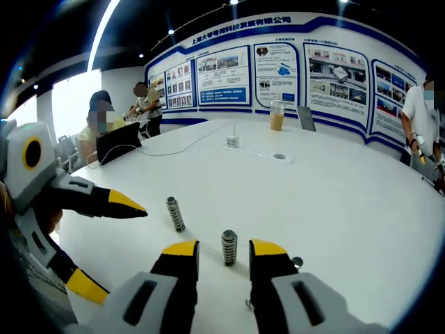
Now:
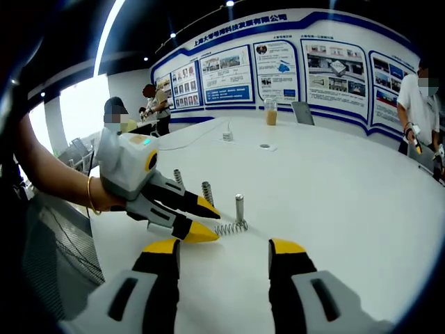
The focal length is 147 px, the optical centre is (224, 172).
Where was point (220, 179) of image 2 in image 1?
[235, 207]
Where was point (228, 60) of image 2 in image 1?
[226, 61]
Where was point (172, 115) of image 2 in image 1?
[164, 115]
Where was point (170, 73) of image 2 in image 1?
[164, 71]
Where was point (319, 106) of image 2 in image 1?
[318, 112]
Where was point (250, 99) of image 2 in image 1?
[247, 102]
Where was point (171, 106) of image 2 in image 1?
[163, 106]
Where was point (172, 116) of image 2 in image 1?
[163, 116]
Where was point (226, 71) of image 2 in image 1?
[223, 71]
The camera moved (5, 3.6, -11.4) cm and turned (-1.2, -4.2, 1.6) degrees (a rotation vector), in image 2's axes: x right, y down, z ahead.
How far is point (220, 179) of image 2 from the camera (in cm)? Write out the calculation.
In image 1: (235, 207)
Lens distortion: small
With the camera's turn undone = (235, 207) rotated by (1.2, 4.2, -1.6) degrees = (247, 204)
Disparity in x = 247 - 220 = 27 px
Pixels from centre = 247 - 224 = 23 px
Depth = (focal length * move right - pixels from centre * move ahead) / disparity = (147 * 5 - 23 * (-11.4)) / 27 = (735 - (-262.2)) / 27 = 997.2 / 27 = 36.9 cm
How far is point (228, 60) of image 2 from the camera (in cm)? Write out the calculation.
In image 1: (226, 61)
Lens distortion: too large to triangulate
Depth by eye ≈ 205.3 cm
